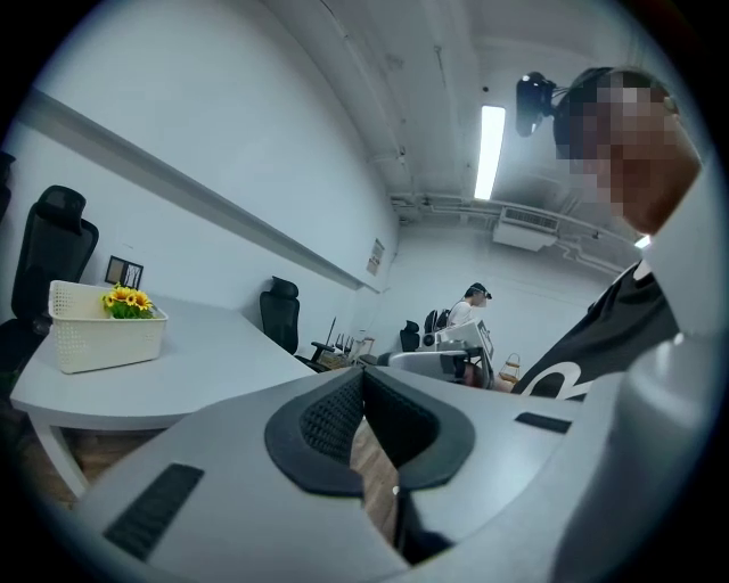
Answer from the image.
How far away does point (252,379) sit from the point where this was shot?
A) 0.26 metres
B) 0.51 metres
B
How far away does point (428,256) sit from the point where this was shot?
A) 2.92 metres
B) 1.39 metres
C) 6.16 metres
A
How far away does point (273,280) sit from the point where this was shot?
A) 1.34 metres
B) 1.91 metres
A
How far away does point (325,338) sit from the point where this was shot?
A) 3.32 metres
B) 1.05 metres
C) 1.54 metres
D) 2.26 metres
D
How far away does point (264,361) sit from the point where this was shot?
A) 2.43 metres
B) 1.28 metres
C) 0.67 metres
C
